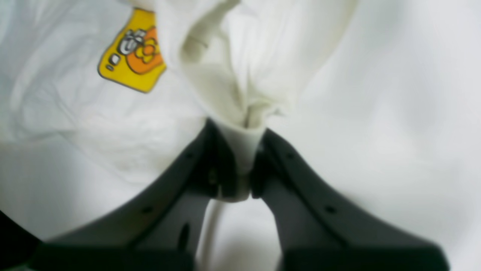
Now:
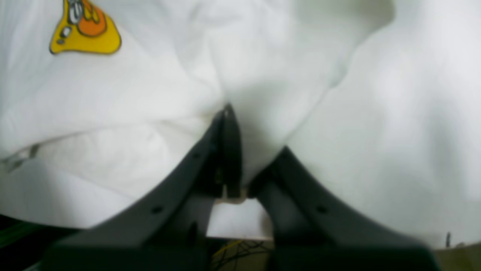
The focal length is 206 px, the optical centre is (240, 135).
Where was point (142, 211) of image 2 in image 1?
on the gripper
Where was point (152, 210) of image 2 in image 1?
on the gripper
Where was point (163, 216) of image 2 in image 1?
on the gripper
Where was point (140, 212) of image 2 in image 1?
on the gripper
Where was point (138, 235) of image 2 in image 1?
on the gripper
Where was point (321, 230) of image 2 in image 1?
on the gripper
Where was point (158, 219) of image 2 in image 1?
on the gripper
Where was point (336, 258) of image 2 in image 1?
on the gripper
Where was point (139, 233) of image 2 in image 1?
on the gripper
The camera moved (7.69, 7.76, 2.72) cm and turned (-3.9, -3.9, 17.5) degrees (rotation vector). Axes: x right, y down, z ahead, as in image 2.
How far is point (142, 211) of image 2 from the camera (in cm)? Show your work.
Same point in image 1: it moves with the camera, so can't triangulate
Depth ≈ 5.8 cm
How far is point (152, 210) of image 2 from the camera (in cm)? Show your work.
Same point in image 1: it moves with the camera, so can't triangulate
Depth ≈ 5.8 cm
